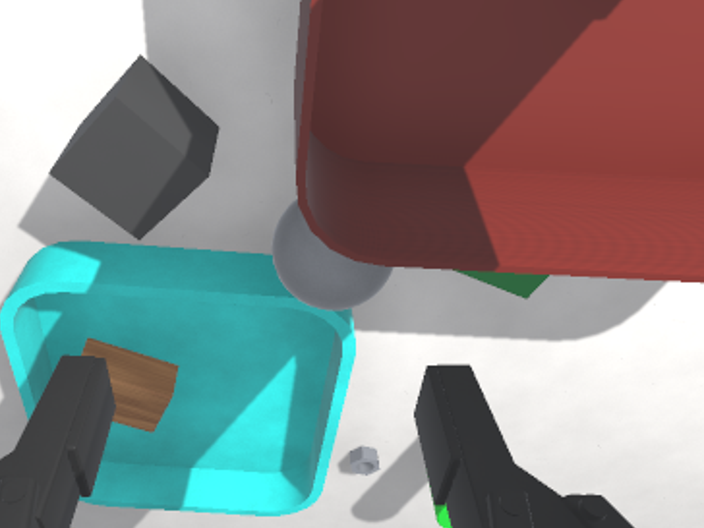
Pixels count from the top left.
- which is deeper the tray at (223, 376) or the spot at pixel (84, 223)
Reply in plain English.
- The farther one is the tray at (223, 376).
- Could you estimate how far the bin at (581, 70) is from the camera? No need to be exact. Reply in plain English.
- 255 millimetres.
- does the block at (136, 383) sit closer to the lens than the ball at (322, 267) does
- no
- Which is more close to camera, the cube at (138, 151) or the spot at pixel (161, 399)? Reply in plain English.
- The cube at (138, 151) is closer.
- Is distance camera to the spot at pixel (383, 374) smaller than 480 millimetres?
- yes
